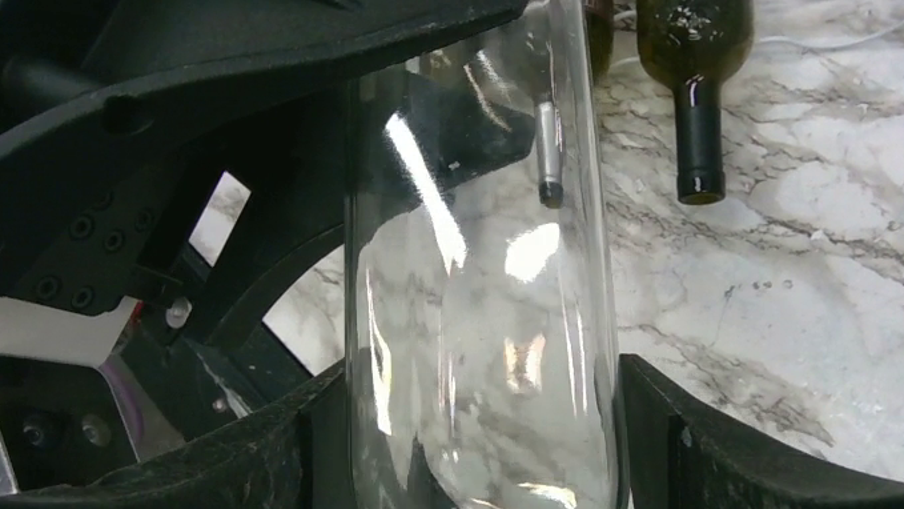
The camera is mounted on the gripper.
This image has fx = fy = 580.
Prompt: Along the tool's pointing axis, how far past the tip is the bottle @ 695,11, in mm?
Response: around 276 mm

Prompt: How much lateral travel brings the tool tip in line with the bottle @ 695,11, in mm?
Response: right 115 mm

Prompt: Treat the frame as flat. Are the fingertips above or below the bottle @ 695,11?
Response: below

